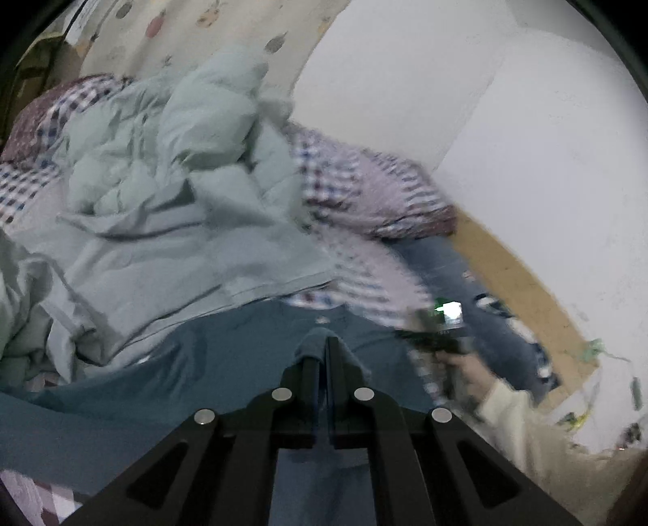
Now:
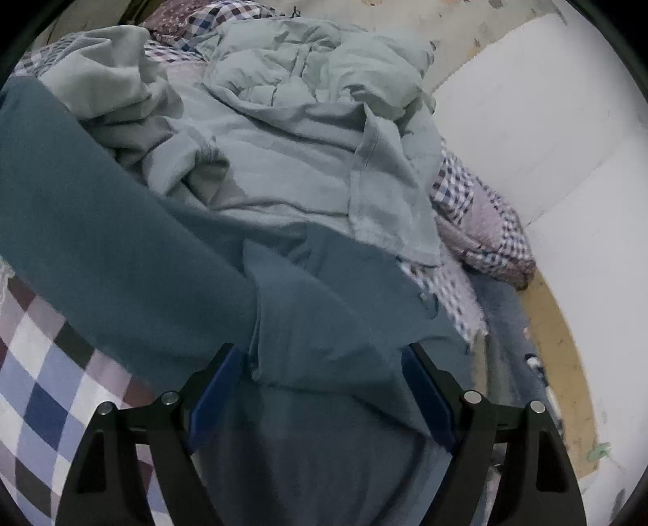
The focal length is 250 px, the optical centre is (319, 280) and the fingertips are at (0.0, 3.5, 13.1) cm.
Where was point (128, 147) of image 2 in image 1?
[33, 350]
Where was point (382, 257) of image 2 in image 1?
[264, 309]
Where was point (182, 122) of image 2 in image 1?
[52, 301]
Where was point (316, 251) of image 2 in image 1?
[191, 353]
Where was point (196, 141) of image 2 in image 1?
[66, 327]
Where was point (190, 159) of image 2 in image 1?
[70, 345]
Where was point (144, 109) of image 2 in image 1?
[23, 312]
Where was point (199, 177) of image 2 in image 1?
[84, 346]
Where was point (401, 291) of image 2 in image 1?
[293, 331]
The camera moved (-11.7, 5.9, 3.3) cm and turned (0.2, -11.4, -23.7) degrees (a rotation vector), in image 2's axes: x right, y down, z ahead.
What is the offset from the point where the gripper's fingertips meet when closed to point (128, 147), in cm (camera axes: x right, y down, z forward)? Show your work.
In image 1: (33, 350)
Lens distortion: too large to triangulate
Depth ≈ 13.4 cm
Right of the camera ≈ -15.2 cm
Down from the camera ≈ -10.6 cm
Offset = (right, down, depth) - fingertips = (-15.2, -10.6, 13.4) - (0.0, 3.5, 13.1) = (-15.2, -14.1, 0.3) cm
Between the fingers? no
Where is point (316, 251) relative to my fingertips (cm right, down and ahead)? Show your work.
In image 1: (191, 353)
Lens distortion: too large to triangulate
Depth ≈ 25.3 cm
Right of the camera = (x - centre x) · depth / focal length = (316 - 319) · 25.3 / 250 = -0.3 cm
Down from the camera = (y - centre y) · depth / focal length = (251 - 280) · 25.3 / 250 = -2.9 cm
Offset = (right, down, depth) - fingertips = (-0.3, -2.9, 25.3) - (0.0, 3.5, 13.1) = (-0.3, -6.4, 12.2) cm
Between the fingers? no
